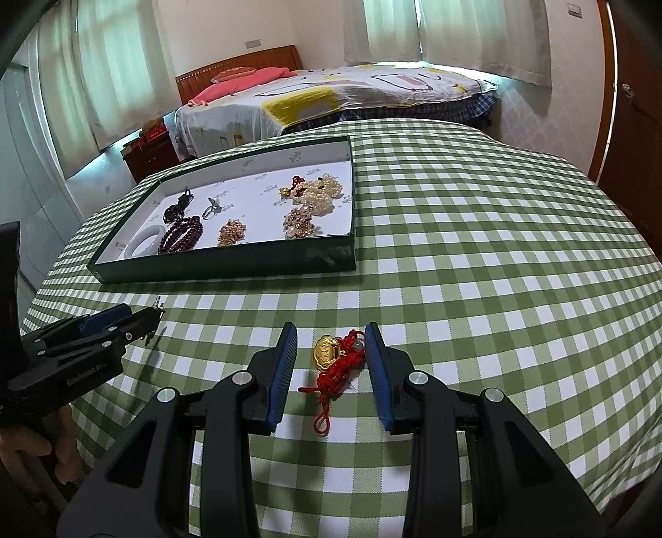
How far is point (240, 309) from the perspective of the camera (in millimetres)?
182

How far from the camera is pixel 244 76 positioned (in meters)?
1.68

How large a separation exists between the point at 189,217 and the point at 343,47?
244.3 centimetres

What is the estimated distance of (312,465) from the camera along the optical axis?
102mm

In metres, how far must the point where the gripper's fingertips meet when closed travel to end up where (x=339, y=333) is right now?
0.03

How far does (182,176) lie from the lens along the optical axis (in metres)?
0.35

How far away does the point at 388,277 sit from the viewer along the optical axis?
183mm

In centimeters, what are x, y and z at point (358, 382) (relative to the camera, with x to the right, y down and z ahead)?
(1.5, 6.5, 13.3)

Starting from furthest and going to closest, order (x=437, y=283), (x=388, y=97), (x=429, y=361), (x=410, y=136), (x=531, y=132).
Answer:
(x=531, y=132), (x=388, y=97), (x=410, y=136), (x=437, y=283), (x=429, y=361)

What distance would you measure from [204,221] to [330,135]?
0.34 m

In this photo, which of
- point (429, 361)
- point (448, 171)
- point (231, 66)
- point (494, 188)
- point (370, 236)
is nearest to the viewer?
point (429, 361)

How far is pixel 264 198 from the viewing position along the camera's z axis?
289 mm

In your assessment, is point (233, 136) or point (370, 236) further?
point (233, 136)

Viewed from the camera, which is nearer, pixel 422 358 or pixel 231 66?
pixel 422 358

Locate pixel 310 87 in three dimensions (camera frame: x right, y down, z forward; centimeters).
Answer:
(-6.3, -53.5, 62.6)

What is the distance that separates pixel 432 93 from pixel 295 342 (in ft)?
3.70

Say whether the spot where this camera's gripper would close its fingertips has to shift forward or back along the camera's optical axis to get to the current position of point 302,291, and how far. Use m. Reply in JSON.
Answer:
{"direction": "forward", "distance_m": 0.056}

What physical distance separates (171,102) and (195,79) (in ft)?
1.09

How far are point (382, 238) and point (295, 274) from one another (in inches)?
3.08

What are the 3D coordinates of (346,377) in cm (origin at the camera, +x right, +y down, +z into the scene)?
(0.8, 6.0, 13.0)

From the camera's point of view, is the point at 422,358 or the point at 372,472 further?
the point at 422,358

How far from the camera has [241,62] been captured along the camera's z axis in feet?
6.12

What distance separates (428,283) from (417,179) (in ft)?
0.51

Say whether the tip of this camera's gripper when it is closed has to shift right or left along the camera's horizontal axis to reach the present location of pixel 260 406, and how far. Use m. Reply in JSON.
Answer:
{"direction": "left", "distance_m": 0.023}

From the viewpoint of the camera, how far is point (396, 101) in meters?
0.73

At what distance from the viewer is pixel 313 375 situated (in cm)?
14.0

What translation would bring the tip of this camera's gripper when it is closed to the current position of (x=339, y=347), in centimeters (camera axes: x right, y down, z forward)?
(0.4, 1.0, 1.3)
